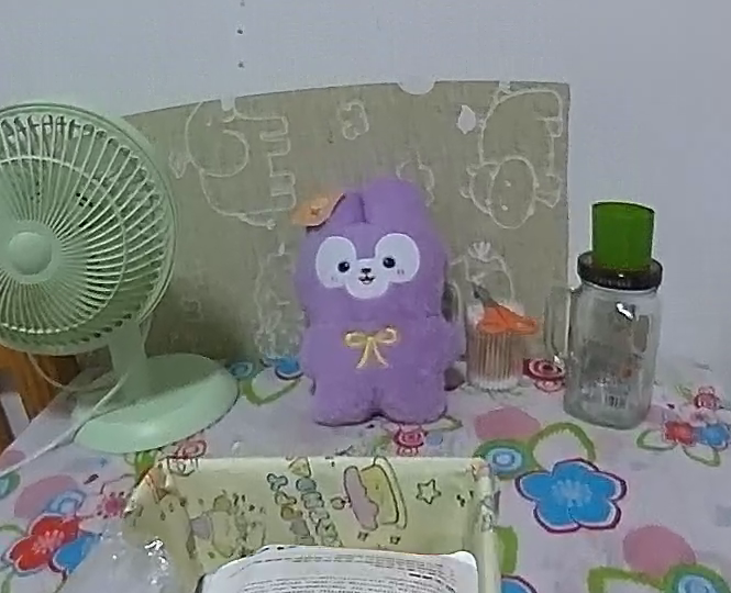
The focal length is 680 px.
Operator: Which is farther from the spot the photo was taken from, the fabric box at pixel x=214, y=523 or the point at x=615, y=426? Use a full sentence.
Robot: Comparing how far the fabric box at pixel x=214, y=523 and the point at x=615, y=426 are from the camera, the farther is the point at x=615, y=426.
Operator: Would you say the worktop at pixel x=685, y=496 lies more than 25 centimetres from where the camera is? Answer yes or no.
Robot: yes
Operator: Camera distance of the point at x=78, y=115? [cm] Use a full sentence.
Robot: The camera is separated from the point at x=78, y=115 by 45.4 centimetres.
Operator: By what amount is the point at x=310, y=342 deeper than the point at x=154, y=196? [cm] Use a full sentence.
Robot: The additional distance from the camera to the point at x=310, y=342, beyond the point at x=154, y=196, is 10.6 centimetres.
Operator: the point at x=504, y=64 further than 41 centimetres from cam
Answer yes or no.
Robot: yes
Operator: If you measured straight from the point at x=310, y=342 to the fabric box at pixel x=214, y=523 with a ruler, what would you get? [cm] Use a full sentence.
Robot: Between the point at x=310, y=342 and the fabric box at pixel x=214, y=523, the distance is 23.8 centimetres.
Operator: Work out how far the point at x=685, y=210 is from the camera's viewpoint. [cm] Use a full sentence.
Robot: The camera is separated from the point at x=685, y=210 by 62.1 centimetres.
